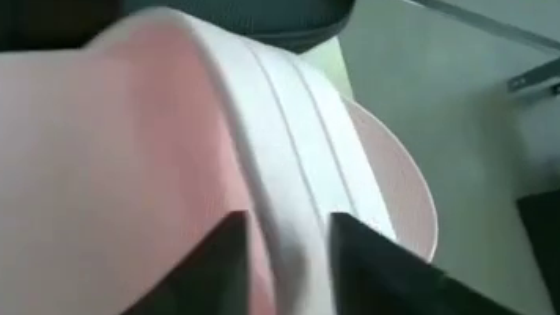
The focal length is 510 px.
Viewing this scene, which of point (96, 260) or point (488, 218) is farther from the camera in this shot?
point (488, 218)

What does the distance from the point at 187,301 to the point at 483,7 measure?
298.7 centimetres

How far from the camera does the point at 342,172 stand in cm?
13.1

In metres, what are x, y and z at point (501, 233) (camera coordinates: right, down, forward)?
(0.891, 0.308, 2.133)

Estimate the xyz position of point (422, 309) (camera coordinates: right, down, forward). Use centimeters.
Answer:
(1.8, 1.9, 6.7)

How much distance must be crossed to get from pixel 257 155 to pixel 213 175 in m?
0.031

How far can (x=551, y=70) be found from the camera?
260.1 cm

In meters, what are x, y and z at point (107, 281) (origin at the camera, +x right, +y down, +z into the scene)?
(-0.044, 0.031, 0.128)

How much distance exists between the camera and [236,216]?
10.1 cm

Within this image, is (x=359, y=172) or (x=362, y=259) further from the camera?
(x=359, y=172)

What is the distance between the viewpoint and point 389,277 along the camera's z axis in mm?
77

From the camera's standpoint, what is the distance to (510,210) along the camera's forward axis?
2.241 metres

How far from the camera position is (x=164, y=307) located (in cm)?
6.6

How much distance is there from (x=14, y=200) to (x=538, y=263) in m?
2.413

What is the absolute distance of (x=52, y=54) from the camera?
5.12 inches

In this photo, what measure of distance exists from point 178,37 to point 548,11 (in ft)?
12.460

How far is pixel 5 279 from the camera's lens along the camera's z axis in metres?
0.112

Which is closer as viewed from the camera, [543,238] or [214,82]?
[214,82]

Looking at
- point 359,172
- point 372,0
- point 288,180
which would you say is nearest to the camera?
point 288,180

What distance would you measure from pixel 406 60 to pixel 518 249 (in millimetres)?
908

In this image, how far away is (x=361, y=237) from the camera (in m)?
0.093

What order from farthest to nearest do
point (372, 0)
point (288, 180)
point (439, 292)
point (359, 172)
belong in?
1. point (372, 0)
2. point (359, 172)
3. point (288, 180)
4. point (439, 292)

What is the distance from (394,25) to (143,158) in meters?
2.095
